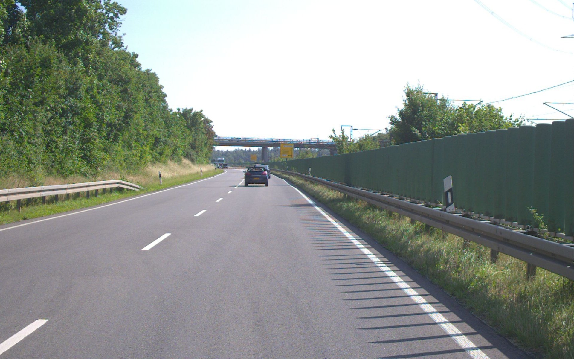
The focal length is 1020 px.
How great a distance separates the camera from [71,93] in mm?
47106

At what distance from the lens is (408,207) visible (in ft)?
71.8

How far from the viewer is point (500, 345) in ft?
28.2

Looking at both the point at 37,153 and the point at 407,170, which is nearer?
the point at 407,170

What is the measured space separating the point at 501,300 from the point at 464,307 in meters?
0.40

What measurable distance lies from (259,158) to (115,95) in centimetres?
1410

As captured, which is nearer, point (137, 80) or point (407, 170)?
point (407, 170)

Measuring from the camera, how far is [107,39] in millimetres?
67484

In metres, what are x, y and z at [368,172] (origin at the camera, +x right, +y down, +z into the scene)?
(2.84, -0.12, 34.87)

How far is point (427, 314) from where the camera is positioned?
10355 mm

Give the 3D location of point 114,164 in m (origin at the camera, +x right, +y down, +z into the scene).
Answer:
(-10.08, -0.64, 60.41)

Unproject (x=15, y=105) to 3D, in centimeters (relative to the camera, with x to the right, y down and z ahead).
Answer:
(-1082, -281, 4106)

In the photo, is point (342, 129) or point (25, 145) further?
point (342, 129)

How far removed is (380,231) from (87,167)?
34.2m

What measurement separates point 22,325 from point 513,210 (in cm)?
684

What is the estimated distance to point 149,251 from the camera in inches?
687

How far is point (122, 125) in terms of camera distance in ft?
218

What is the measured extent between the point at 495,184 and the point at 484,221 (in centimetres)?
144

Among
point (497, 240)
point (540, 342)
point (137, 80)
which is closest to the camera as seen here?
point (540, 342)

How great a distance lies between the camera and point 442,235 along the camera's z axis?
18988 millimetres

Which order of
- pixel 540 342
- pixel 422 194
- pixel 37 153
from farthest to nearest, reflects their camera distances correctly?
1. pixel 37 153
2. pixel 422 194
3. pixel 540 342

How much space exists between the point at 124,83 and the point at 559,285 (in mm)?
59084

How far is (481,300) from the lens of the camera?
1122 centimetres
